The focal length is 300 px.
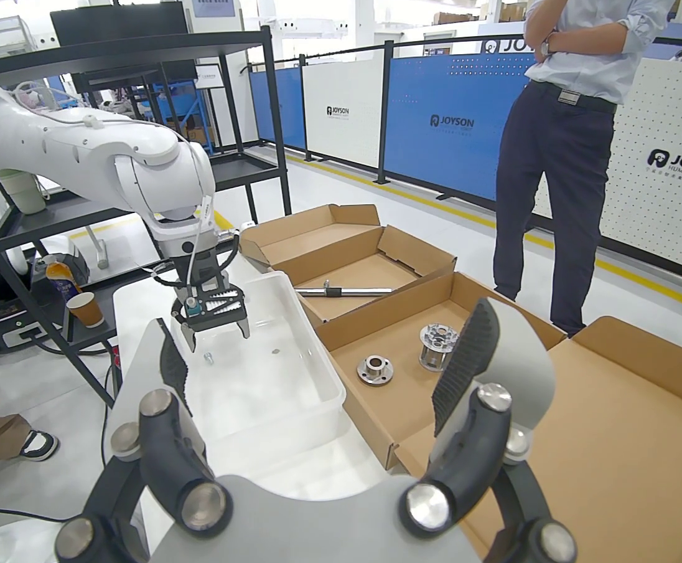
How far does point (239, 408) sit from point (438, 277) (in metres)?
0.41

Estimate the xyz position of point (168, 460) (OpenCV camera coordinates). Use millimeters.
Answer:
(-38, 40, 63)

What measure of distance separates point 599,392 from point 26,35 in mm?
4891

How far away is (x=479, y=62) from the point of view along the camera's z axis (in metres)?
1.91

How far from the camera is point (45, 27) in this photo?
273.9 centimetres

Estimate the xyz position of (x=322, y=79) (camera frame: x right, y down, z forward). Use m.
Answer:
(-0.199, -2.076, 3.038)

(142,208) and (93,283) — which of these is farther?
(93,283)

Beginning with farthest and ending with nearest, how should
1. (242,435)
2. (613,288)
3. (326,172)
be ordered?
(326,172), (613,288), (242,435)

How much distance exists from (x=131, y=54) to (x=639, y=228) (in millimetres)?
2334

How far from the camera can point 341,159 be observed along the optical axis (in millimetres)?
3265

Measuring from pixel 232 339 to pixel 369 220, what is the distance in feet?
1.52

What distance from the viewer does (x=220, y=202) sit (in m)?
2.67

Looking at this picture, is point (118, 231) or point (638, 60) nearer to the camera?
point (638, 60)

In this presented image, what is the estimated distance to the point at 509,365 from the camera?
7.8 cm

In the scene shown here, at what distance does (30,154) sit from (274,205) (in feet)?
7.34

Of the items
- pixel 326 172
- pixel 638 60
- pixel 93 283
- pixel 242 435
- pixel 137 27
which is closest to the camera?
pixel 242 435

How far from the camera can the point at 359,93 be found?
108.48 inches

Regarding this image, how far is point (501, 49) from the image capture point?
180.9 cm

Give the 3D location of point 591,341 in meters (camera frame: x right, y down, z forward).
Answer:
(0.346, 0.084, 0.408)

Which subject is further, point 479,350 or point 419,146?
point 419,146

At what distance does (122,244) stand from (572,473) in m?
2.55

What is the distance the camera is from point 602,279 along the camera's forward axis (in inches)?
62.76

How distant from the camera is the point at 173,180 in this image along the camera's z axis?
1.140 ft
